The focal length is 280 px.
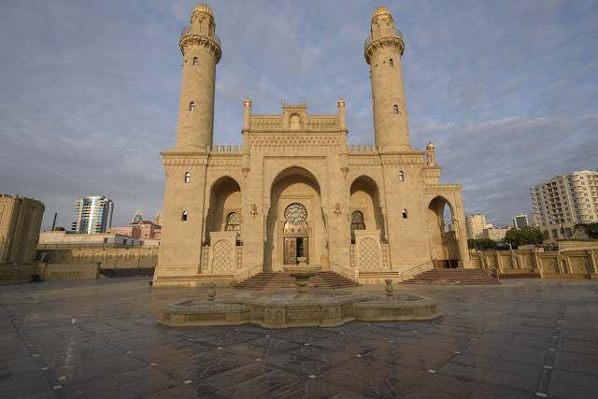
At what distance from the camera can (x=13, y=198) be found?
26672mm

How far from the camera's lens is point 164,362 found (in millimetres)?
4965

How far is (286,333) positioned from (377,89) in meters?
24.3

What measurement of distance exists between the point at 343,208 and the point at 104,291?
1751 cm

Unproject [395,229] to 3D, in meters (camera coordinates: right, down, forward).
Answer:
(7.69, 2.38, 22.17)

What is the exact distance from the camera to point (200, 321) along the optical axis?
26.0 feet

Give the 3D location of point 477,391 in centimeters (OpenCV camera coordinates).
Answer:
(237, 253, 369)

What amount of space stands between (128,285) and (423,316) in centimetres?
2286

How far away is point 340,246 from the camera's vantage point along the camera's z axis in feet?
70.7

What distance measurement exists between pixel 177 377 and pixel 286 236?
19725 millimetres

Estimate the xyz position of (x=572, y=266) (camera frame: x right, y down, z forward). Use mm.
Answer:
(21661, 5332, 22094)

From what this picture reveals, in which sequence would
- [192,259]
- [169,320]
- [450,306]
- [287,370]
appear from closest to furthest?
[287,370] → [169,320] → [450,306] → [192,259]

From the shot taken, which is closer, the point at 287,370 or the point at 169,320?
the point at 287,370

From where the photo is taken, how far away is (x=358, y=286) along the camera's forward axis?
63.1 feet

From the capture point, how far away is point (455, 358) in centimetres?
493

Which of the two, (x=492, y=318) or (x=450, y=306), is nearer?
(x=492, y=318)

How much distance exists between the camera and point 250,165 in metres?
22.7

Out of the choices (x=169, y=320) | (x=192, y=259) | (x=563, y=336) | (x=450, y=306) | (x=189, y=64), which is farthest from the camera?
(x=189, y=64)

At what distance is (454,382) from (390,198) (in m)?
19.7

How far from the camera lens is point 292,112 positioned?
2494 centimetres

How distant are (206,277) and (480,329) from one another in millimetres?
18118

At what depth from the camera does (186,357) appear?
5207 millimetres

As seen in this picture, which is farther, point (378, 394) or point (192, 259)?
point (192, 259)
